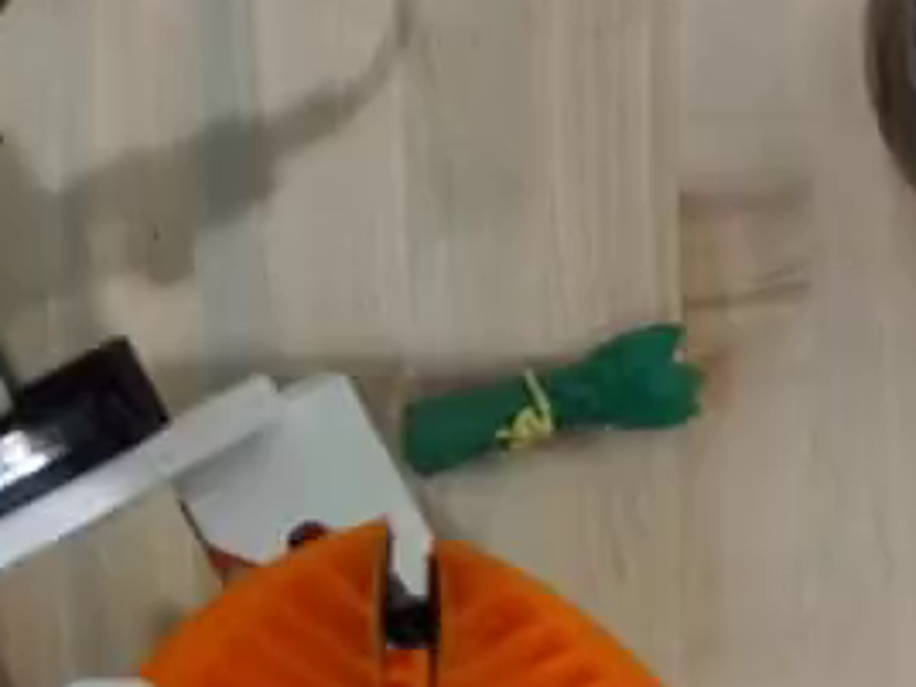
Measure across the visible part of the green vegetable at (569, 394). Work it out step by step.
Physical size: about 9.8 cm
Endpoints: (402, 428), (697, 369)
Size in pixels = sqrt((697 - 402)^2 + (428 - 369)^2) = 301 px
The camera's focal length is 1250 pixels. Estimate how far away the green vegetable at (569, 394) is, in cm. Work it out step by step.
Distance = focal length * physical size / size in pixels = 1250 * 9.8 / 301 = 40.7 cm
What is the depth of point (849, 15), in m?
0.422
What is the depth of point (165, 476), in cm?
22.8
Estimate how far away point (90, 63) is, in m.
0.400
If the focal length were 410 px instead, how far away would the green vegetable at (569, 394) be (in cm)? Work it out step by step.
Distance = focal length * physical size / size in pixels = 410 * 9.8 / 301 = 13.3 cm
